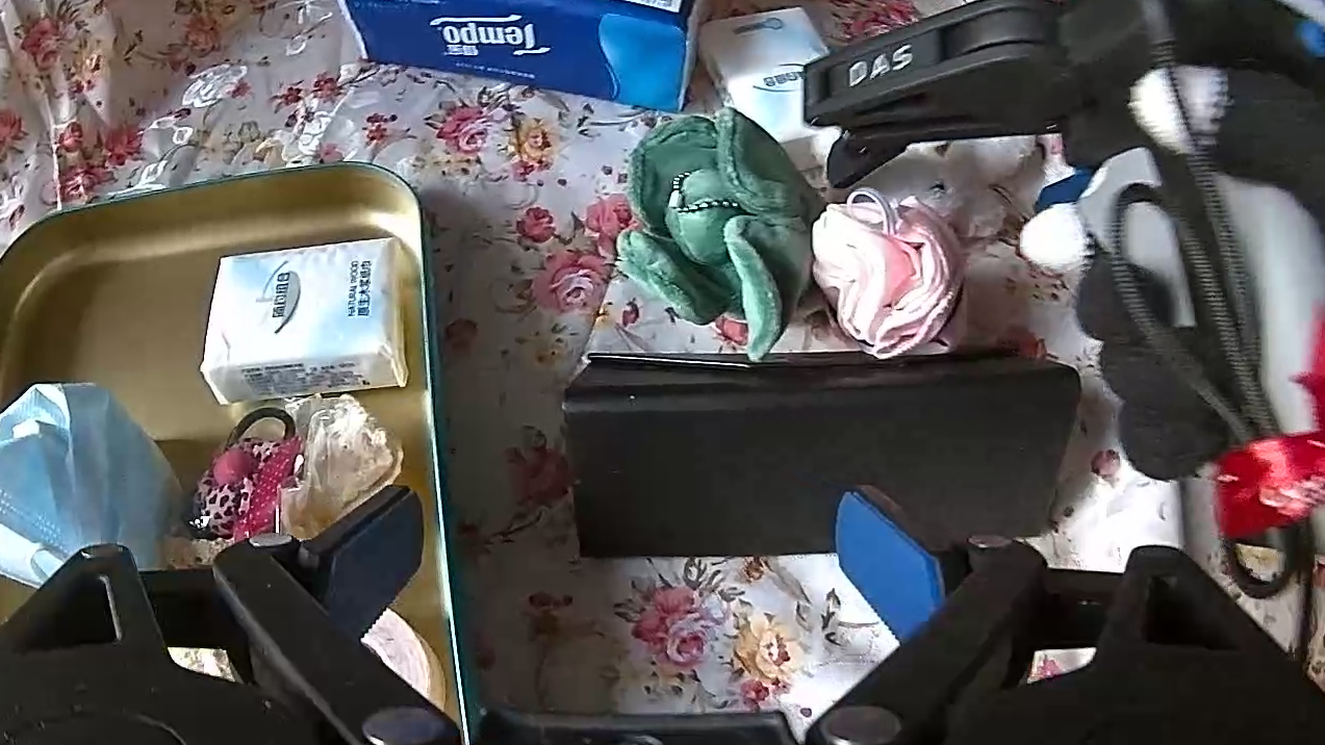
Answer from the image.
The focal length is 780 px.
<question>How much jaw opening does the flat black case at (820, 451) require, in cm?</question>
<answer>approximately 6.4 cm</answer>
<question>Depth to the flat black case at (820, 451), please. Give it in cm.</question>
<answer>approximately 22.2 cm</answer>
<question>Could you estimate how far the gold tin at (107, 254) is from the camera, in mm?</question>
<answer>approximately 283 mm</answer>
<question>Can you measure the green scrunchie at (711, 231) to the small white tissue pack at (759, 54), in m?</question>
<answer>approximately 0.109 m</answer>
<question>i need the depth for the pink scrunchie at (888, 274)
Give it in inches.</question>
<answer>approximately 8.6 in</answer>
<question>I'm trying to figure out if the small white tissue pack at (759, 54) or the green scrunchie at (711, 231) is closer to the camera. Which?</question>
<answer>the green scrunchie</answer>
